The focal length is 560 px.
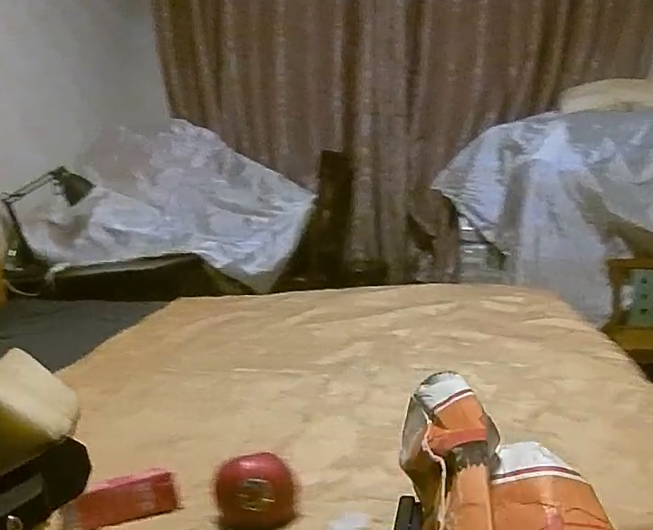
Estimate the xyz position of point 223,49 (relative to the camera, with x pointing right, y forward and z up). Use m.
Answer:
(-0.560, 2.706, 1.109)

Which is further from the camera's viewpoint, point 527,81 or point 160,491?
point 527,81

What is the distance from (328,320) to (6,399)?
3.655 ft

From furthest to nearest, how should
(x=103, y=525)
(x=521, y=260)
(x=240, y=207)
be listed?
(x=240, y=207), (x=521, y=260), (x=103, y=525)

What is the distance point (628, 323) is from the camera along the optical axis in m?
1.831

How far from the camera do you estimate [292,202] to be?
247.2 cm

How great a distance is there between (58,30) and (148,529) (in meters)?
2.420

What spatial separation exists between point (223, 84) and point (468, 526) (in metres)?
2.877

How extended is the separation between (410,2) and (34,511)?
2.777m

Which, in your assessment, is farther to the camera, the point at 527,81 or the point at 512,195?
the point at 527,81

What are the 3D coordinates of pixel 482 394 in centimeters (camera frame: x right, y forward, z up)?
(21.9, 75.2, -18.1)

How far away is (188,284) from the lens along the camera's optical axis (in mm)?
1977

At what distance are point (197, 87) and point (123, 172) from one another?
2.200 feet

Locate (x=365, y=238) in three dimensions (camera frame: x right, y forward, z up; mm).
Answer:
(182, 2661, 124)

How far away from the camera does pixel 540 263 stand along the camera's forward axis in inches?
74.76

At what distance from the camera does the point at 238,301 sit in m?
1.542

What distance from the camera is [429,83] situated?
2.558 m

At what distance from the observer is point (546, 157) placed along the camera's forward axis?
6.465 feet

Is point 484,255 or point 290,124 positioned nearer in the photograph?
point 484,255

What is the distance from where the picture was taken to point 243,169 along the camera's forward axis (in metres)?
2.683

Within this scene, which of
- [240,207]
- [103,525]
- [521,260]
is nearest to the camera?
[103,525]

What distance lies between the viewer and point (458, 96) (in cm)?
254.5

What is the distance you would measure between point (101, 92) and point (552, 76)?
2.198 m
